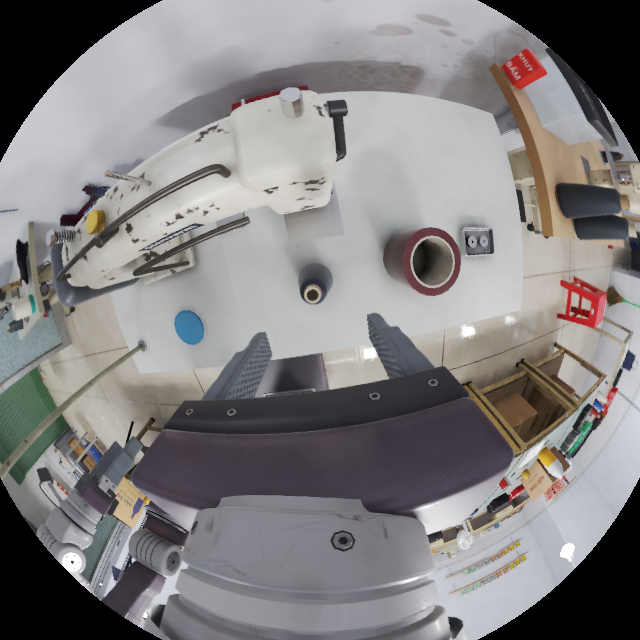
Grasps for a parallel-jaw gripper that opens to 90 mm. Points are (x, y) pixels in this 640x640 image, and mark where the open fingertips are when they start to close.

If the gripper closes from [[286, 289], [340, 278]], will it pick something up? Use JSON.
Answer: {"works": true}

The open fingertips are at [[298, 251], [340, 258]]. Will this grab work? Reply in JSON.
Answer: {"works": false, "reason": "misses"}

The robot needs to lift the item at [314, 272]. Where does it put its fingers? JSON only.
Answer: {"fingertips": [[293, 282], [335, 288]]}

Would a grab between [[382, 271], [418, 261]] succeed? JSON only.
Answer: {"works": true}

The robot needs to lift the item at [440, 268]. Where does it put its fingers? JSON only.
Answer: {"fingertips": [[399, 288], [413, 266]]}

